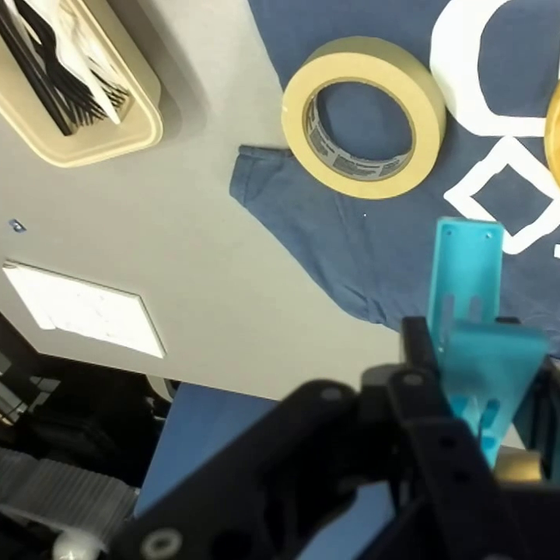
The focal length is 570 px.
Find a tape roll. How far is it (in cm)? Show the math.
Pixel: (355, 59)
Edges: (302, 65), (429, 171)
Size in pixels = sqrt((429 - 302)^2 + (171 - 65)^2) = 165 px
Physical size: about 11.0 cm
Depth = focal length * physical size / size in pixels = 570 * 11.0 / 165 = 38.0 cm
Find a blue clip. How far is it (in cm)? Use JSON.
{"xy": [491, 352], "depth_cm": 14.3}
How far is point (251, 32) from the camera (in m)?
0.398
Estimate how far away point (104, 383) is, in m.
2.244
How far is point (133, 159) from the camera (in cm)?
53.6
